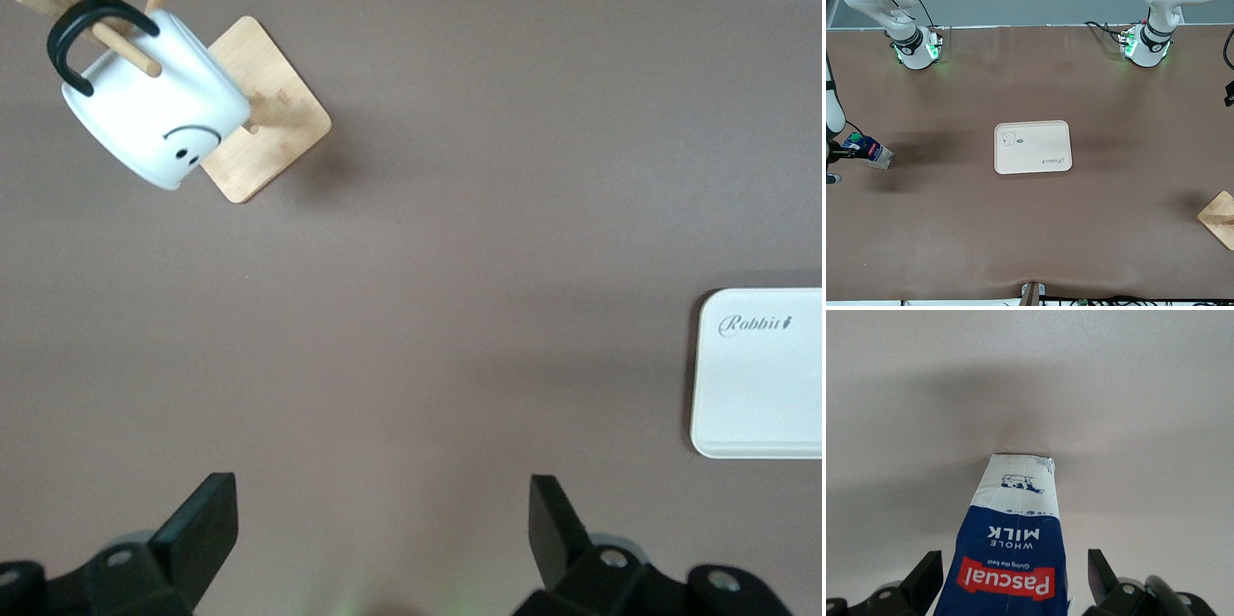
Looking at this wrist-camera photo, should the end effector go up or down to be pointed right at the cup at 154,122?
up
Is the cup at 154,122 found on the right side of the jaws from the camera's view?
no
After going 30cm forward, am I still short of the cup at 154,122?
no
